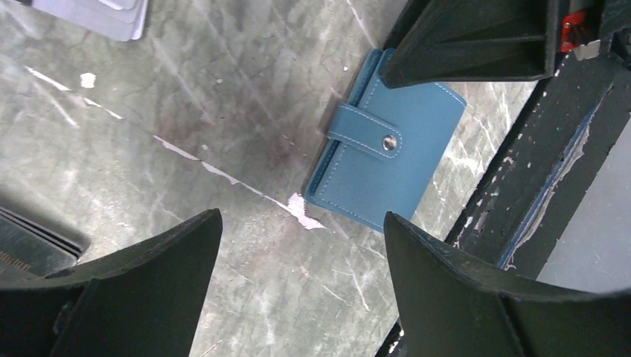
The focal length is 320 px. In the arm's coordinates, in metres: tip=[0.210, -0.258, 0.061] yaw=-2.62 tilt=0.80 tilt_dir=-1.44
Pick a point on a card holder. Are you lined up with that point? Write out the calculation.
Card holder: pixel (393, 126)
Going straight down, the gripper lands at: (274, 195)
Gap right in the picture ≈ 0.071 m
Gap up in the picture ≈ 0.043 m
Picture right, in the arm's axes = (cos(yaw), sin(yaw)) = (cos(-2.62), sin(-2.62)) = (-0.867, -0.498)
Picture up, in the arm's axes = (-sin(yaw), cos(yaw)) = (0.498, -0.867)
Move = gap right * picture right + gap up * picture up = 0.071 * (-0.867, -0.498) + 0.043 * (0.498, -0.867) = (-0.040, -0.073) m
Target = tip + move = (0.210, -0.258) + (-0.040, -0.073) = (0.170, -0.331) m
Length of the move = sqrt((-0.040)^2 + (-0.073)^2) = 0.083 m
Lined up (within 0.02 m)? 0.083 >= 0.02, so no
